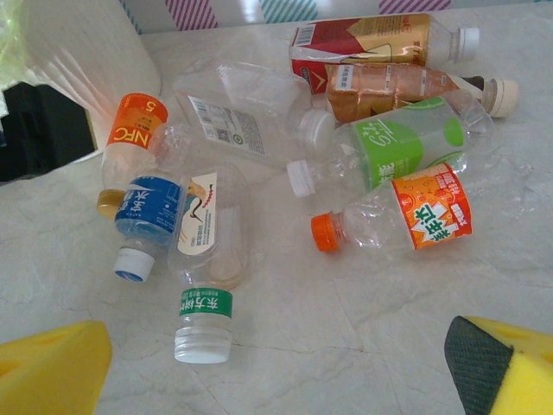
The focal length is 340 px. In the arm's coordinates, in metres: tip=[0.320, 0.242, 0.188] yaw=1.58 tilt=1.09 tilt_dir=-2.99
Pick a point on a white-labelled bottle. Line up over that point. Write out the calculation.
White-labelled bottle: pixel (208, 251)
Going straight down, the gripper lands at: (345, 402)
Offset right in the picture ≈ -0.086 m
Offset up in the picture ≈ 0.099 m
Picture right, in the arm's axes = (cos(yaw), sin(yaw)) = (cos(1.58), sin(1.58)) = (-0.009, 1.000)
Picture up, in the arm's axes = (-sin(yaw), cos(yaw)) = (-1.000, -0.009)
Move = offset right * picture right + offset up * picture up = -0.086 * (-0.009, 1.000) + 0.099 * (-1.000, -0.009) = (-0.098, -0.087) m
New position = tip + move = (0.320, 0.242) + (-0.098, -0.087) = (0.222, 0.155) m
Length of the move = sqrt((-0.098)^2 + (-0.087)^2) = 0.131 m
Already lined up (within 0.02 m)? 0.131 >= 0.02, so no
